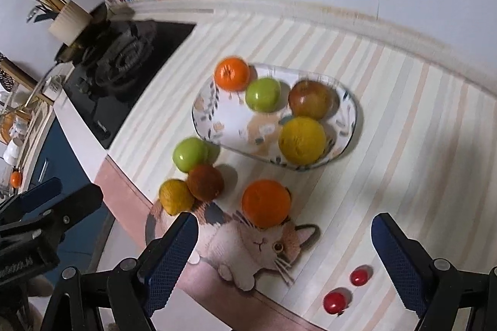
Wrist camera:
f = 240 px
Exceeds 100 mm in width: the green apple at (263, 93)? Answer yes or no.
no
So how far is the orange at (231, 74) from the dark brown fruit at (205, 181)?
About 176 mm.
